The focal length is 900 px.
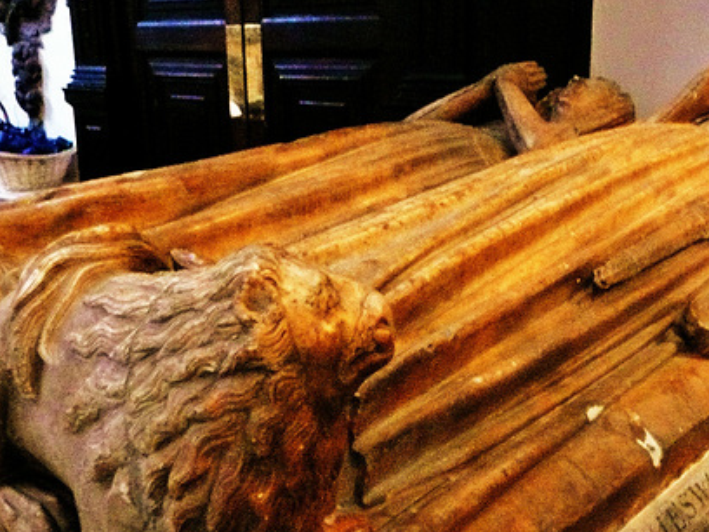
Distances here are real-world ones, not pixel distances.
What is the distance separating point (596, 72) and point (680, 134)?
1039mm

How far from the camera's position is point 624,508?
110cm

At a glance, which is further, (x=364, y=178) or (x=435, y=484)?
(x=364, y=178)

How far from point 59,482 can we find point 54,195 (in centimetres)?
51

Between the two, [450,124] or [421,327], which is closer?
[421,327]

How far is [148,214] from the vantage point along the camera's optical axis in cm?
138

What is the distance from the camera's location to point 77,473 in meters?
0.83

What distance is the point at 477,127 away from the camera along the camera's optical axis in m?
2.01

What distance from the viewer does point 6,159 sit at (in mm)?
3859

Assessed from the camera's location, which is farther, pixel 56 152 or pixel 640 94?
pixel 56 152

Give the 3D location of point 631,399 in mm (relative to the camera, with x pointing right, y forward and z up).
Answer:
(391, 1246, -187)

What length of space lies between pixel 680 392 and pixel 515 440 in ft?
1.10

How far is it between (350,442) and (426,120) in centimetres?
120

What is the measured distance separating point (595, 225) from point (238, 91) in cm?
186

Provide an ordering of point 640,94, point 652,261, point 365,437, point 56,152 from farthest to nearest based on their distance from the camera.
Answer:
point 56,152 > point 640,94 > point 652,261 > point 365,437

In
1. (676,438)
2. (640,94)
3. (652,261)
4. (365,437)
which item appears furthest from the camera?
(640,94)

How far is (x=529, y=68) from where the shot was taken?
2.03 m

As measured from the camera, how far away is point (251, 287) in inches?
29.0

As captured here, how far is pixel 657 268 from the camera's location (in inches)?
57.2

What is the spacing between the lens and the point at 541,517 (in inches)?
39.2

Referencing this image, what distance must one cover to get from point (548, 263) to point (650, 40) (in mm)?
1543

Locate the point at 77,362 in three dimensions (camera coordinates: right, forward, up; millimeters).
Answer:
(-251, 829, -88)

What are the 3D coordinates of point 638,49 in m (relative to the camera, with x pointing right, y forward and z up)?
(0.83, 2.60, 0.63)
